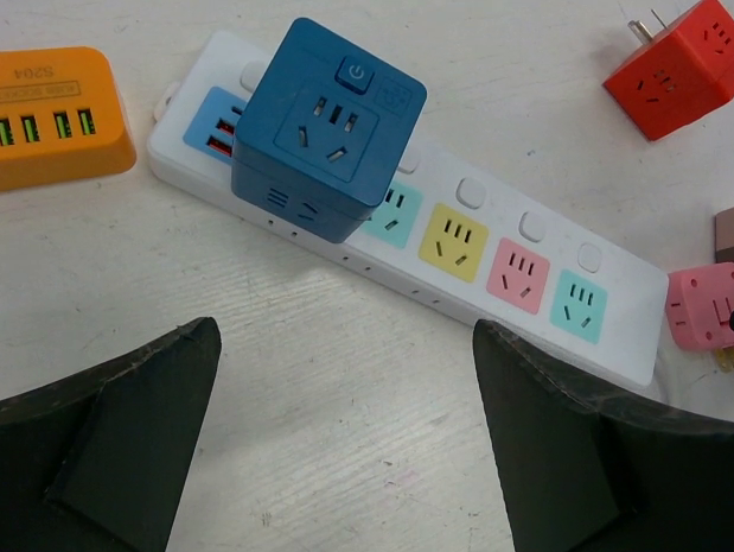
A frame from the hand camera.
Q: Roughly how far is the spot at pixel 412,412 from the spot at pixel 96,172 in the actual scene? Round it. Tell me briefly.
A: 0.20 meters
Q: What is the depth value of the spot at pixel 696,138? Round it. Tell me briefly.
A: Depth: 0.37 meters.
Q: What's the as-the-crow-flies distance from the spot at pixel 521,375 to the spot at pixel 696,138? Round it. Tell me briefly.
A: About 0.37 meters, straight-line.
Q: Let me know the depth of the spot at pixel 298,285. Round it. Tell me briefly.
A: It's 0.25 meters away.
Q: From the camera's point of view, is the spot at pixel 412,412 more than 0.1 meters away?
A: yes
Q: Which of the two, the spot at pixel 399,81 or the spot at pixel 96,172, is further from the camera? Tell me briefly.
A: The spot at pixel 96,172 is farther.
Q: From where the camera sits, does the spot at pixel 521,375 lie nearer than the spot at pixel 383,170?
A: yes
